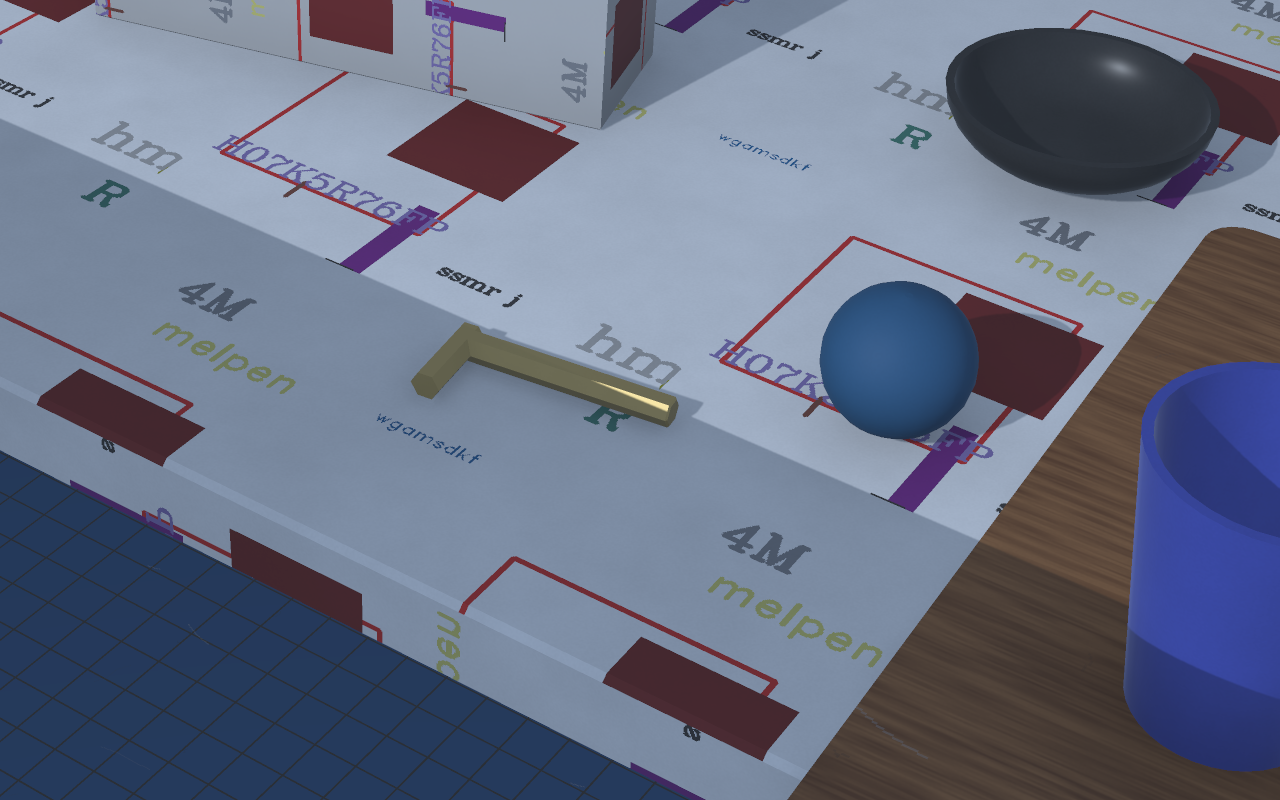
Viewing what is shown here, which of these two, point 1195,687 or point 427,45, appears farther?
point 427,45

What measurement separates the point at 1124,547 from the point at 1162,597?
8.9 centimetres

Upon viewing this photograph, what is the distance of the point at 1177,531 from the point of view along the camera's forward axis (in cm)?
55.5

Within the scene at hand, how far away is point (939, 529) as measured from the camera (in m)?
0.664

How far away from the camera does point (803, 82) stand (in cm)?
85.6

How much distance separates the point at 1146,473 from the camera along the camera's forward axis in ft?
1.849

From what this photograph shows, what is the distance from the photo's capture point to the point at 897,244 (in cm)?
77.7

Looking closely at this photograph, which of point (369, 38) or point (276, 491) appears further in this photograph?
point (369, 38)

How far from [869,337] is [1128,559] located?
0.310 ft

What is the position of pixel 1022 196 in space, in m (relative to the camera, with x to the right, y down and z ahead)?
(0.130, -0.069, 0.804)

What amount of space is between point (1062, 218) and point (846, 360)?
0.157 meters

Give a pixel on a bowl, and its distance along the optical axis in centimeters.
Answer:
[1080, 109], 84.4 centimeters

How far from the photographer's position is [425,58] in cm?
82.8

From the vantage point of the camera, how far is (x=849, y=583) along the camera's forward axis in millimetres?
644

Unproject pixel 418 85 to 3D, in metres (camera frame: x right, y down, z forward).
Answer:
(-0.078, -0.111, 0.835)

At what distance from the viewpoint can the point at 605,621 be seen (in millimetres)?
626

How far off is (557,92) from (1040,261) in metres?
0.176
